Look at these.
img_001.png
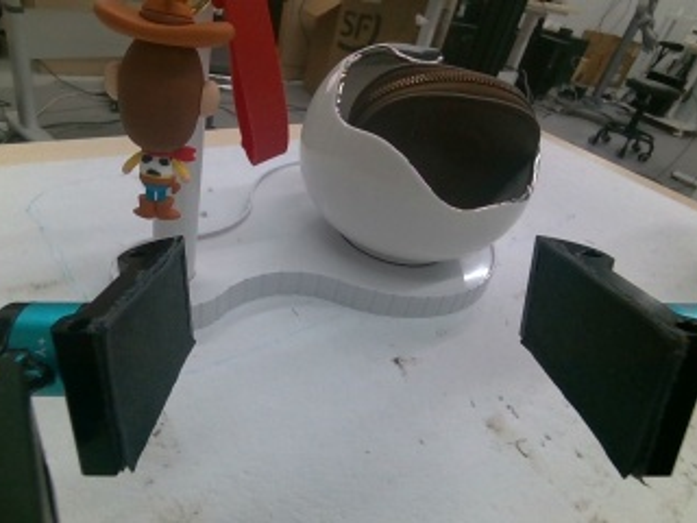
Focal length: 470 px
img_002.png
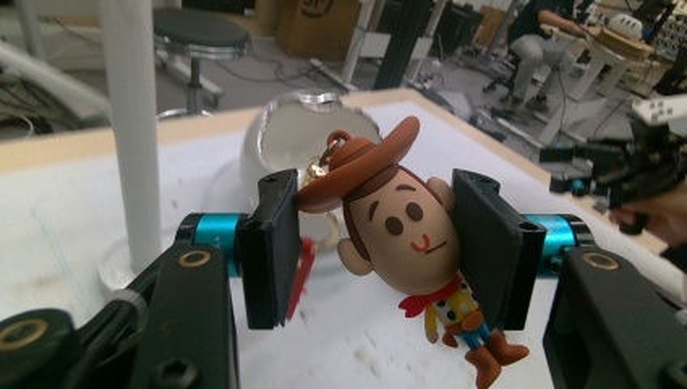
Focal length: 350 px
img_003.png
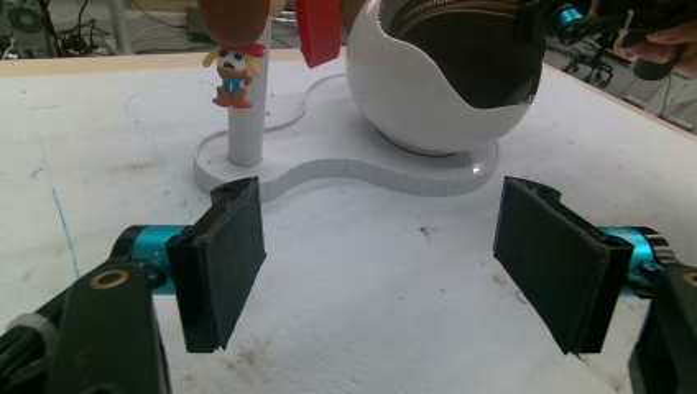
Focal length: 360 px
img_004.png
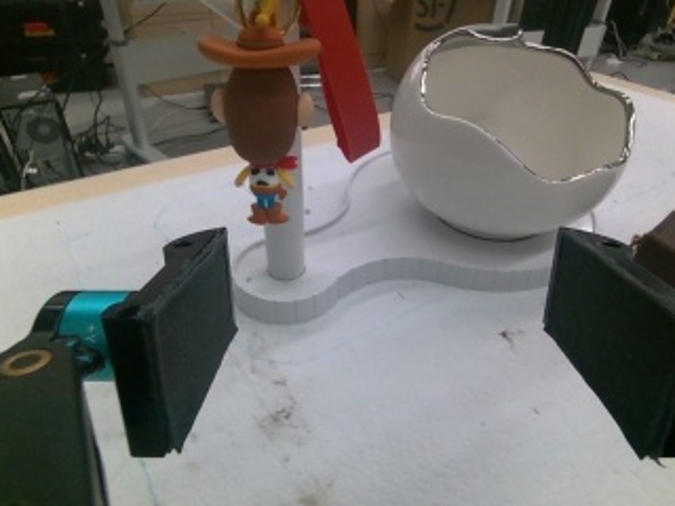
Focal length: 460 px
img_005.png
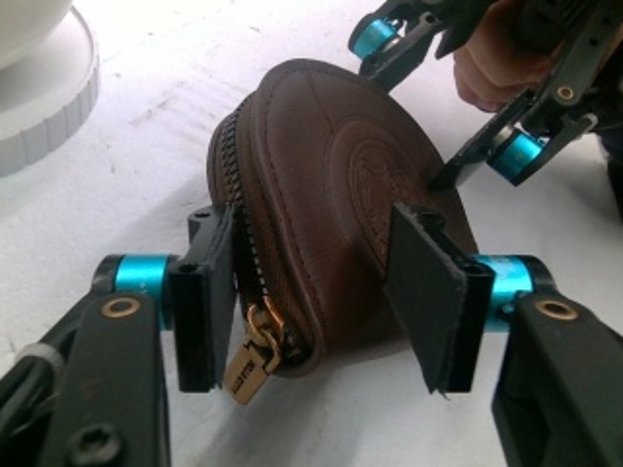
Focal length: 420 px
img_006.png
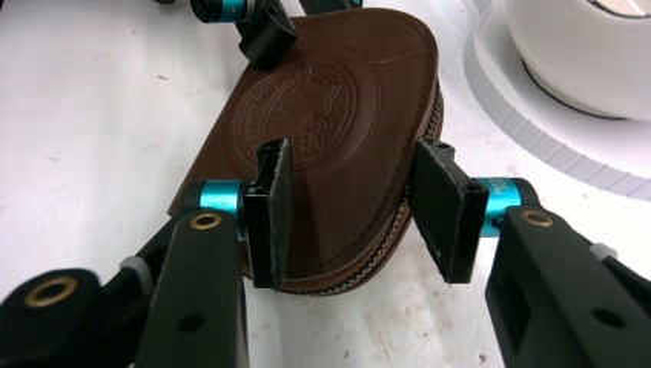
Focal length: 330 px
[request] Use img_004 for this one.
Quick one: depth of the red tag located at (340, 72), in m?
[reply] 0.184 meters
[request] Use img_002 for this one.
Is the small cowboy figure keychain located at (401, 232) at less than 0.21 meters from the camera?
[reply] yep
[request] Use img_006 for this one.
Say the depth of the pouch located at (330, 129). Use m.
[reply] 0.109 meters
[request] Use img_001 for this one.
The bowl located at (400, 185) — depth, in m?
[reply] 0.228 meters
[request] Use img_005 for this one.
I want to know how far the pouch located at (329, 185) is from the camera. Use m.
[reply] 0.110 meters
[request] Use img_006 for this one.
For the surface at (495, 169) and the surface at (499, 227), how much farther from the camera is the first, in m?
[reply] 0.091 meters
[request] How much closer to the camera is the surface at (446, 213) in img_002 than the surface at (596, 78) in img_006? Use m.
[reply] 0.045 meters
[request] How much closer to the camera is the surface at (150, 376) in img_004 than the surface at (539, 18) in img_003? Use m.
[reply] 0.138 meters
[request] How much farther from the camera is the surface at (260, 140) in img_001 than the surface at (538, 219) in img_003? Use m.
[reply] 0.111 meters
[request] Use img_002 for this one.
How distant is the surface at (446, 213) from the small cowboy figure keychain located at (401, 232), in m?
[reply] 0.016 meters
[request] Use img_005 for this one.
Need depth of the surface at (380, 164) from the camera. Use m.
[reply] 0.136 meters
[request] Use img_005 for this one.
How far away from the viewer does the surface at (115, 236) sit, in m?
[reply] 0.139 meters
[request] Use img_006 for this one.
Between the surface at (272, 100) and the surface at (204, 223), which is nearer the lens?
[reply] the surface at (204, 223)
